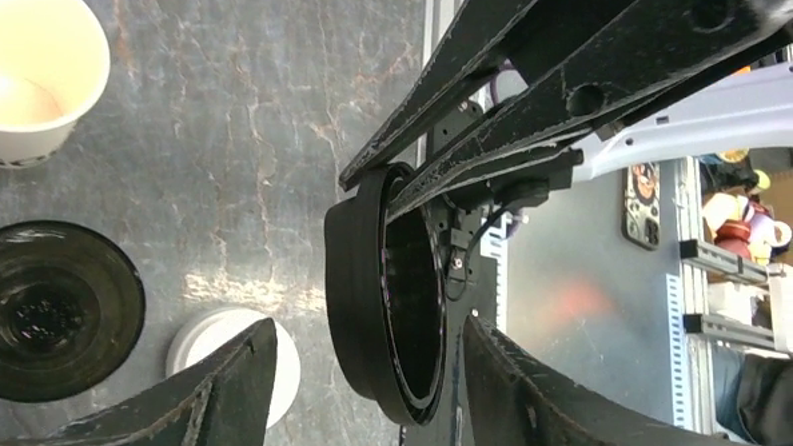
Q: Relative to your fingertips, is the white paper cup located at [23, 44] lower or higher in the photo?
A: higher
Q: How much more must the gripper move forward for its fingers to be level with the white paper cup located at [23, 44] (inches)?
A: 7.8
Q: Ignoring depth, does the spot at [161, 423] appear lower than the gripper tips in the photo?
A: yes
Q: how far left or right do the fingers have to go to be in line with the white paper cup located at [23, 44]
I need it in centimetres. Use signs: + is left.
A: 19.5
